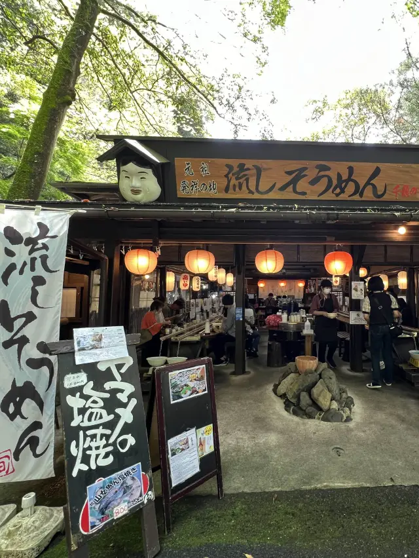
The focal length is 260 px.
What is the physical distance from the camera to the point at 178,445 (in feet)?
10.3

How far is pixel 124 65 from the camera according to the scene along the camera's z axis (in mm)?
10016

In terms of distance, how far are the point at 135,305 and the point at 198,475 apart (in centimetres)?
930

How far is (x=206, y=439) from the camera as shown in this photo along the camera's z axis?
3.43 metres

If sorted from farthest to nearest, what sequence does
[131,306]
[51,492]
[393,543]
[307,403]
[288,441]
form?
1. [131,306]
2. [307,403]
3. [288,441]
4. [51,492]
5. [393,543]

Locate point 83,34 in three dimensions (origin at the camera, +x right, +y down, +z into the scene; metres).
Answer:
(-3.89, -7.55, 8.03)

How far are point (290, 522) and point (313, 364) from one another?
12.3 ft

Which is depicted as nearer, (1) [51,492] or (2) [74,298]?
(1) [51,492]

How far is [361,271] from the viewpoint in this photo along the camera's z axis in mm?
12055

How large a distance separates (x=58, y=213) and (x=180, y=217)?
203cm

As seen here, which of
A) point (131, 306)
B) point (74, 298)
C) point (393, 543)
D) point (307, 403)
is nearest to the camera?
point (393, 543)

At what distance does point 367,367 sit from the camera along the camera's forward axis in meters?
9.02

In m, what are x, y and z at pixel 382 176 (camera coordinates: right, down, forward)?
(3.91, -2.32, 5.89)

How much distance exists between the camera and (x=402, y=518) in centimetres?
308

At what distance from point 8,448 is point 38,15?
1339 cm

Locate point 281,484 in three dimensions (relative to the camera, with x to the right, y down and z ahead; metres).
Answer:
(1.02, 2.89, 3.65)

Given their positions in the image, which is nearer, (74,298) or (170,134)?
(74,298)

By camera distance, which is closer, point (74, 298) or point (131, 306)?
point (74, 298)

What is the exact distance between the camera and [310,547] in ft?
8.91

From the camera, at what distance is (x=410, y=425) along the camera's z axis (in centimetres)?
525

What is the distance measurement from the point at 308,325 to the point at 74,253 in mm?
7451

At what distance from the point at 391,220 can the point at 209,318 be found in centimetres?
1121

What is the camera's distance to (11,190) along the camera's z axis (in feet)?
22.9
